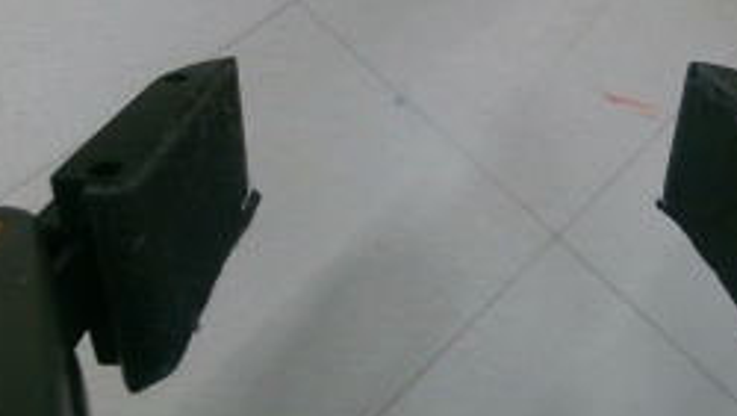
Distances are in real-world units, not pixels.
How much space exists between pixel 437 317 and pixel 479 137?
0.148 ft

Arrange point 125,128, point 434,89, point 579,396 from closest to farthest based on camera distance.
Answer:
point 125,128 → point 579,396 → point 434,89

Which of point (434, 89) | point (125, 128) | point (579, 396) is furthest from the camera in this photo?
point (434, 89)

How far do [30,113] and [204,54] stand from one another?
0.142 feet

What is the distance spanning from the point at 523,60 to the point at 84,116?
0.110 metres

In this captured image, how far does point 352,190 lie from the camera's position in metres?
0.149

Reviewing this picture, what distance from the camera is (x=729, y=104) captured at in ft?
0.278

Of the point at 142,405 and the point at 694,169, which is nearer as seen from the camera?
the point at 694,169

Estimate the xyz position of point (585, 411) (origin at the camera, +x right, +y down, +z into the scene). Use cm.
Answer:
(4.3, 4.0, 12.7)

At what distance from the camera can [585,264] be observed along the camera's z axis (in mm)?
140

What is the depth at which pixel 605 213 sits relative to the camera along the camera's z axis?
0.473 ft

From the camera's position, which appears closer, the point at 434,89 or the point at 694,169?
the point at 694,169

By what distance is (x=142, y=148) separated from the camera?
0.081m

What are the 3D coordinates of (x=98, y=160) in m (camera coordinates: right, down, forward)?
(-0.032, -0.006, 0.079)

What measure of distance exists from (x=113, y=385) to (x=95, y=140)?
68 mm

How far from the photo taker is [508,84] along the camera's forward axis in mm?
159

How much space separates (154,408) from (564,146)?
0.348 ft

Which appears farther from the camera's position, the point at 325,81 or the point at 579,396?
the point at 325,81

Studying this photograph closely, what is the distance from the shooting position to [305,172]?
0.151m

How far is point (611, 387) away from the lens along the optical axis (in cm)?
12.9

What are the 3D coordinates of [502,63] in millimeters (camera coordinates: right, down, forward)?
(35, -37, 162)

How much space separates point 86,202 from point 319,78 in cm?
9.4

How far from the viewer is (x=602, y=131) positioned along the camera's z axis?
15.3 centimetres
